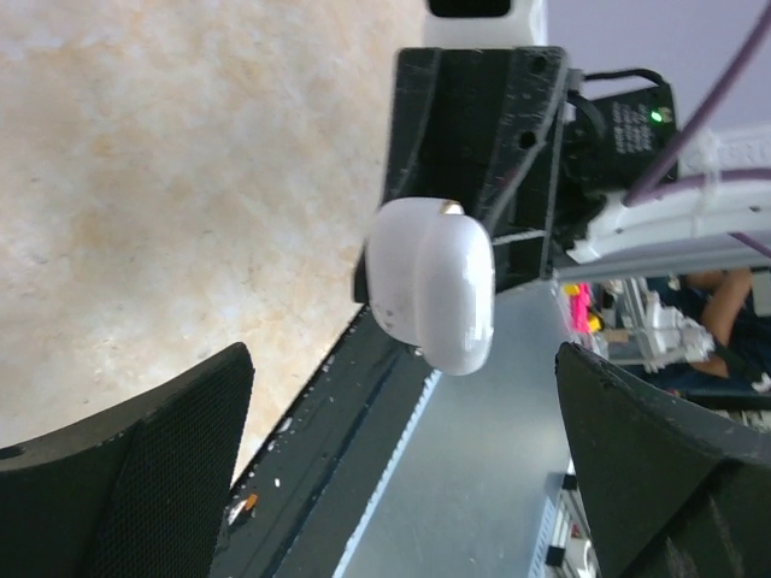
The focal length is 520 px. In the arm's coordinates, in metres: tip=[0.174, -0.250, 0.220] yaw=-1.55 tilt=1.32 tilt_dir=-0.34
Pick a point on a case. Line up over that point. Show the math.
Case: pixel (434, 283)
Spot straight below the gripper: (78, 387)
Offset right in the image ~ 0.004 m
Offset up in the image ~ 0.022 m
Image right, in the arm's axes = (cos(yaw), sin(yaw)) = (cos(-1.55), sin(-1.55)) = (0.021, -1.000)
Image up, in the arm's axes = (-sin(yaw), cos(yaw)) = (1.000, 0.021)
Move = offset right * image right + offset up * image up = 0.004 * (0.021, -1.000) + 0.022 * (1.000, 0.021) = (0.022, -0.004) m
Goal = tip + move = (0.174, -0.250) + (0.022, -0.004) = (0.196, -0.254) m
Length of the move = sqrt(0.022**2 + (-0.004)**2) = 0.022 m
Already lined up (within 0.02 m)? 0.022 >= 0.02, so no
